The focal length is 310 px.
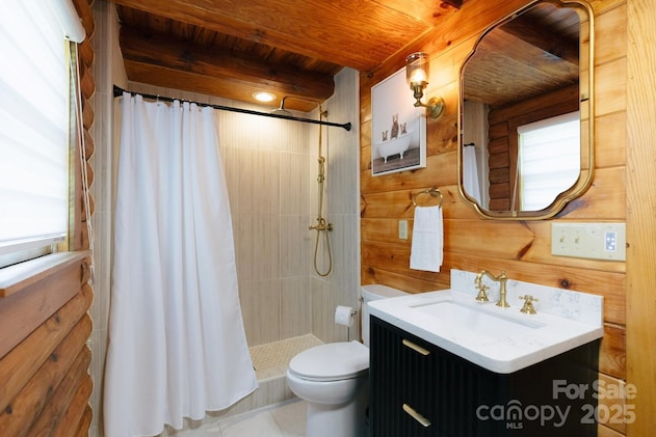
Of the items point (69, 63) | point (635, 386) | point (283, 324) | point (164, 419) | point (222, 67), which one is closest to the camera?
point (635, 386)

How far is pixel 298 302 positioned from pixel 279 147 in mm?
1461

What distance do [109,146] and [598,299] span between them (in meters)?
2.20

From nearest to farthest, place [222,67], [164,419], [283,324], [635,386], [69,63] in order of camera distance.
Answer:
[635,386] < [69,63] < [164,419] < [222,67] < [283,324]

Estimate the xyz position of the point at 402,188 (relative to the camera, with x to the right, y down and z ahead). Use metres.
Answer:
(0.44, -0.18, 1.87)

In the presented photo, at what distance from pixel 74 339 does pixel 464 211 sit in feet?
5.71

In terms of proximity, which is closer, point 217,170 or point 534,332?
point 534,332

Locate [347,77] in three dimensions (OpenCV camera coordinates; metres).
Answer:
(0.15, -1.08, 2.41)

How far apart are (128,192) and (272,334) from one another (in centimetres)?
176

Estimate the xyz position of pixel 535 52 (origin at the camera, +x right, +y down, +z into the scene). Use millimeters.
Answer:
(825, -660, 1253)

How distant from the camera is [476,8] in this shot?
56.6 inches

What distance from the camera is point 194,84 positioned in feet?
7.93

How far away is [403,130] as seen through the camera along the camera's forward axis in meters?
1.83

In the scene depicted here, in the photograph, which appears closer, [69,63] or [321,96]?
[69,63]

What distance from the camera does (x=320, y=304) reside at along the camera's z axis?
2.79 m

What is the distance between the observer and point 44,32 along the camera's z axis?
1016mm

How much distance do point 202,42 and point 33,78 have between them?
1.47m

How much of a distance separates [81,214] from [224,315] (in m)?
0.97

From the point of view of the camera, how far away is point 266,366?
7.78ft

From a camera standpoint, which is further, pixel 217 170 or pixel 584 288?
pixel 217 170

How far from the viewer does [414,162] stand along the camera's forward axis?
1.76 m

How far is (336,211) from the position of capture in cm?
257

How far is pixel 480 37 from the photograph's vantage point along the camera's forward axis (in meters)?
1.41
